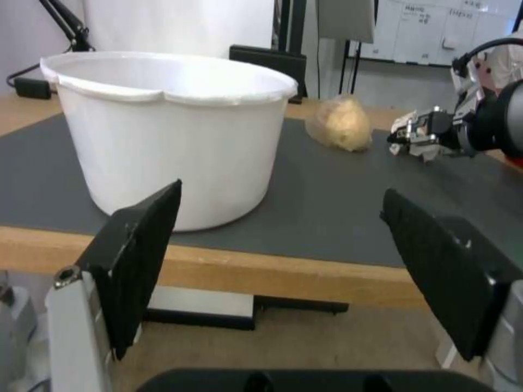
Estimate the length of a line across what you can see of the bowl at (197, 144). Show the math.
Physical size ≈ 17.5 cm
Endpoints: (70, 133), (276, 151)
Apparent size = √((276 - 70)² + (151 - 133)²) = 207 px
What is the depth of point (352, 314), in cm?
128.1
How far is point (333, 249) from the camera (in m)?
0.236
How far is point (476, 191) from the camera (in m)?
0.363
